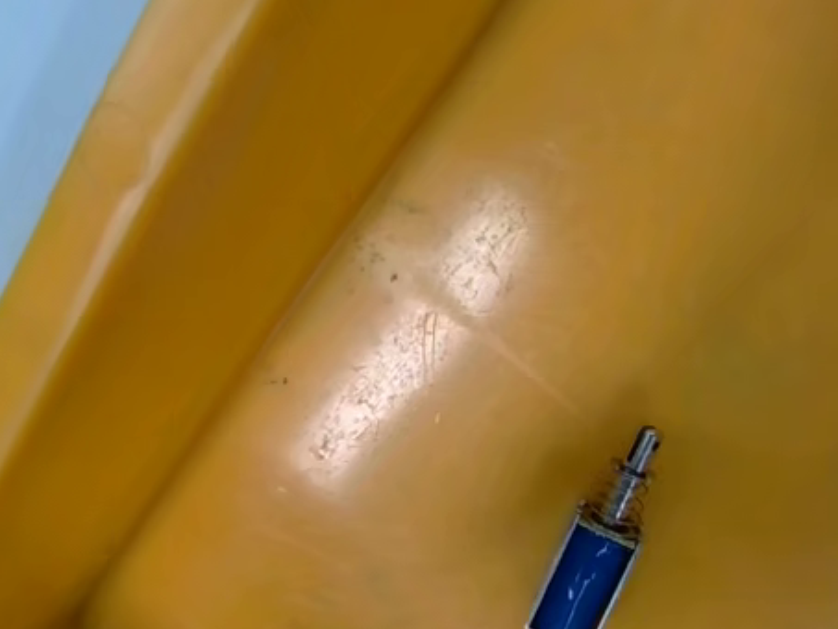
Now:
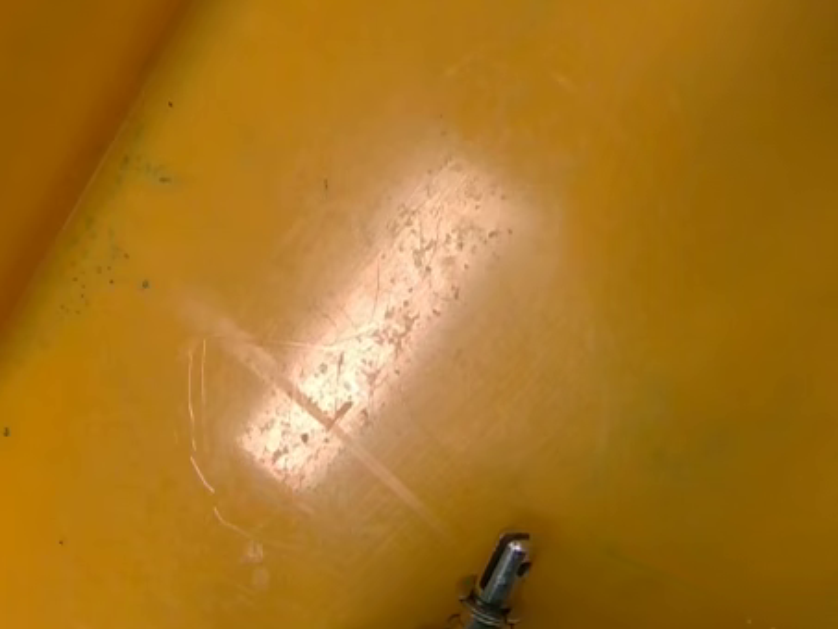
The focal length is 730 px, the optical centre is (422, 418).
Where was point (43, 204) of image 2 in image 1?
[333, 228]
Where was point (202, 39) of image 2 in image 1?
[442, 122]
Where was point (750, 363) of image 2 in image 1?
[795, 313]
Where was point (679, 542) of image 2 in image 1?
[752, 429]
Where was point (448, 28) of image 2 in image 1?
[604, 115]
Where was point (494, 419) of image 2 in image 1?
[632, 355]
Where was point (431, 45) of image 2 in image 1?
[594, 125]
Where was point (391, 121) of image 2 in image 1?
[566, 171]
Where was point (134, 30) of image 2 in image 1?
[406, 120]
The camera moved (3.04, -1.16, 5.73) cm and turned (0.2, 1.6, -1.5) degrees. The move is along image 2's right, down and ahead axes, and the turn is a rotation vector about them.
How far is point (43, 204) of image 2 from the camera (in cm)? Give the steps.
Match in image 1: (333, 228)
Lens distortion: small
Without the rotation = (333, 228) rotated by (-0.2, -1.6, 1.5) degrees = (317, 227)
Shift in x = 317 - 43 = 274 px
Pixels from centre = 317 - 422 = -105 px
Depth = (focal length · move right - pixels from centre · move ahead) / shift = (730 · 3.04 - (-105) · 5.73) / 274 = (2219.2 - (-601.65)) / 274 = 2820.85 / 274 = 10.3 cm
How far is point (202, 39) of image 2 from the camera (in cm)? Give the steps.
Match in image 1: (442, 122)
Lens distortion: small
Without the rotation = (442, 122) rotated by (-0.2, -1.6, 1.5) degrees = (429, 125)
Shift in x = 429 - 202 = 227 px
Pixels from centre = 429 - 422 = 7 px
Depth = (focal length · move right - pixels from centre · move ahead) / shift = (730 · 3.04 - 7 · 5.73) / 227 = (2219.2 - 40.11) / 227 = 2179.09 / 227 = 9.6 cm
